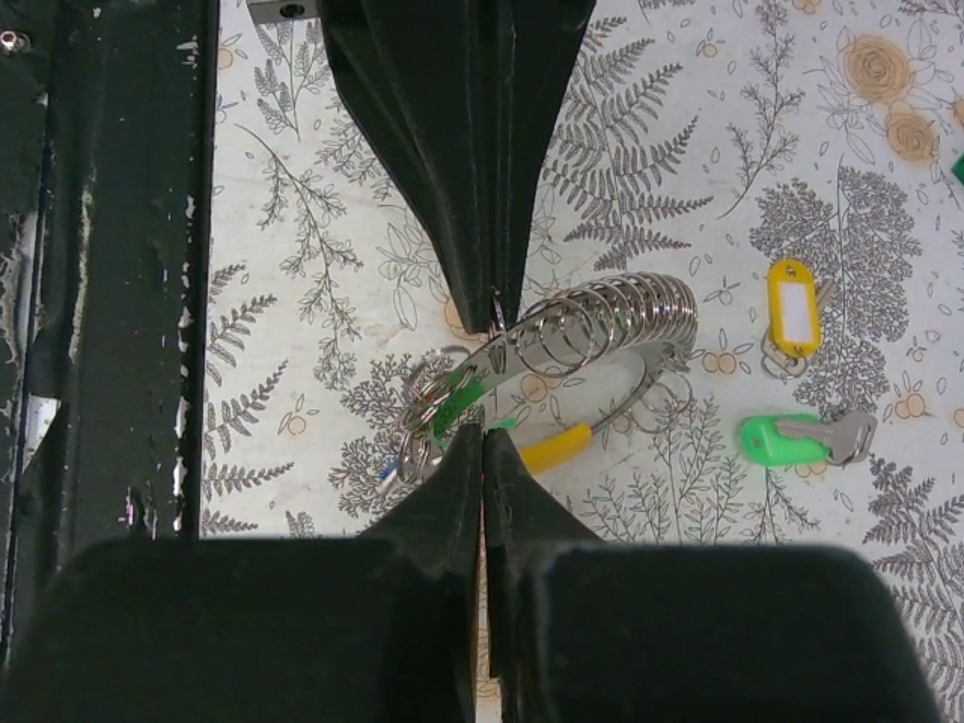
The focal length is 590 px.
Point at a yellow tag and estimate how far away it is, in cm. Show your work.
Position in the image: (794, 317)
Edge pixels: (769, 311), (817, 306)
Size in pixels = √((817 - 769)² + (311 - 306)²) = 48 px
Physical size ≈ 2.3 cm
Distance from the camera = focal length · physical size / size in pixels = 590 · 2.3 / 48 = 28.3 cm
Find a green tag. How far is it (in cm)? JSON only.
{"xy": [764, 445], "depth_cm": 25.2}
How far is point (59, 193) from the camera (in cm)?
24.7
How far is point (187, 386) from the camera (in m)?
0.24
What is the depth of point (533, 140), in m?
0.12
